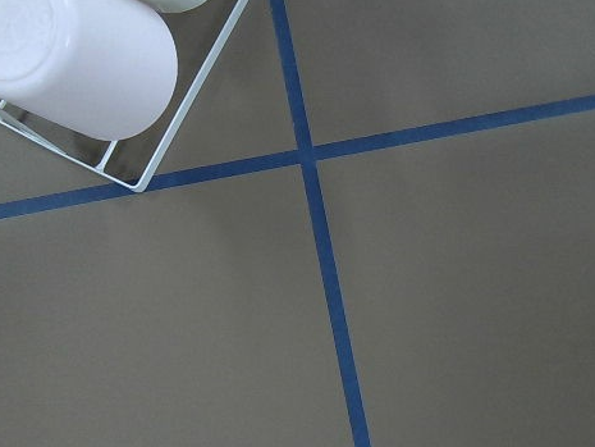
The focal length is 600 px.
Determine whether the surface at (163, 85) is located at a distance greater than 22 inches from the camera. Write 1 for yes and 0 for no.
Answer: 0
Less than 32 inches from the camera: is that where the surface at (460, 56) is? Write 1 for yes and 0 for no.
Answer: 1
Camera distance of the surface at (518, 146)? Answer in inches.
Answer: approximately 15.5 inches
6 inches: is the surface at (225, 360) farther than that from the camera? Write 1 for yes and 0 for no.
Answer: 1
What's the depth to the surface at (218, 282)? Answer in inches.
Answer: approximately 15.0 inches
Where along the depth axis is the surface at (575, 241), counting from the camera? Answer in inches.
Answer: approximately 15.1 inches
Camera-to-surface at (245, 5) range? Answer in inches.
Answer: approximately 16.0 inches
